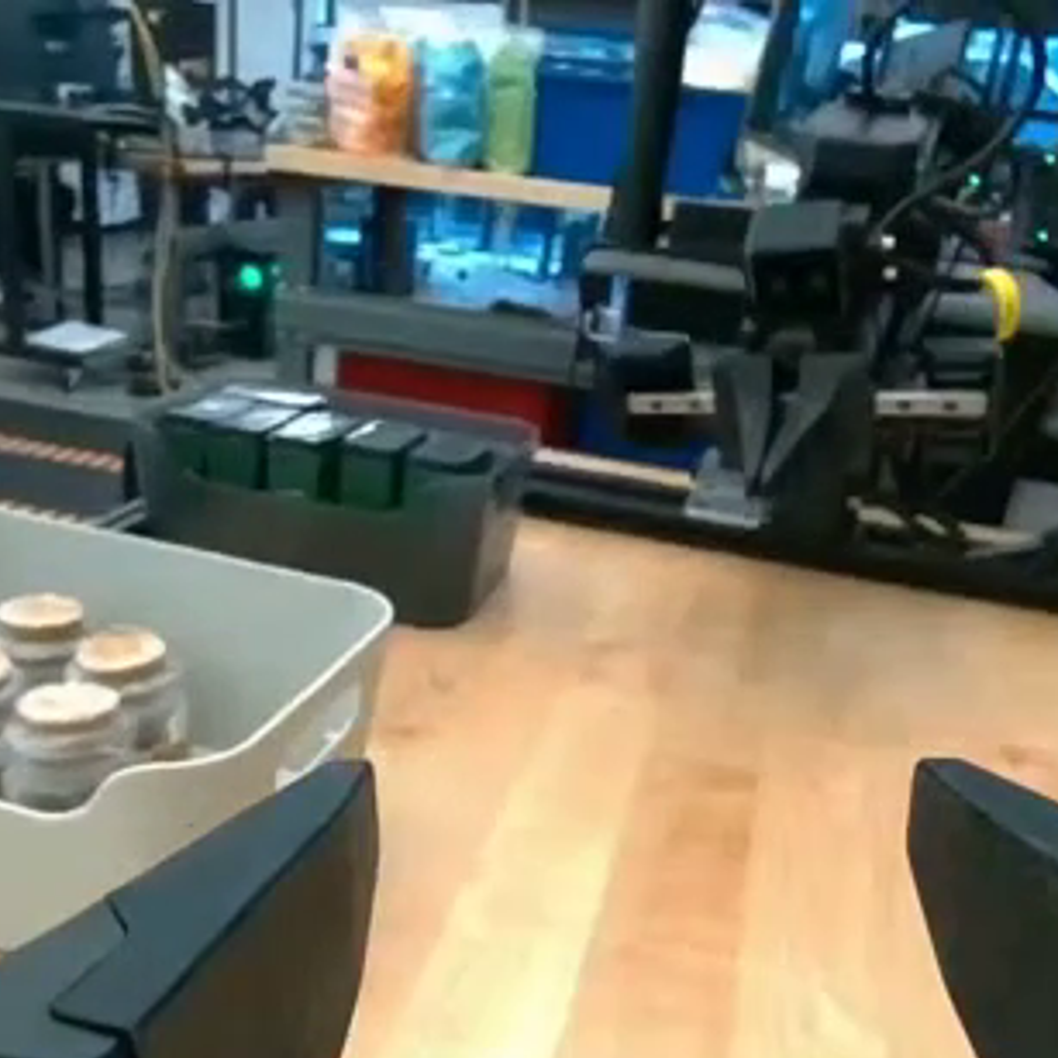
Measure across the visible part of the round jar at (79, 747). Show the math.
Actual size ~ 3.3 cm
Edges: (8, 747), (125, 747)
Size in the image = 125 - 8 = 117 px
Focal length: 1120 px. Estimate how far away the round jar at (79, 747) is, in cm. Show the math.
Distance from the camera = focal length * actual size / size in the image = 1120 * 3.3 / 117 = 31.6 cm
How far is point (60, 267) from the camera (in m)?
4.696
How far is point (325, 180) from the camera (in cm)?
237.9
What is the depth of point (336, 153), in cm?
230.6
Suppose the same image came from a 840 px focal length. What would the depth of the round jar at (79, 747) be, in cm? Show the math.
Distance from the camera = focal length * actual size / size in the image = 840 * 3.3 / 117 = 23.7 cm
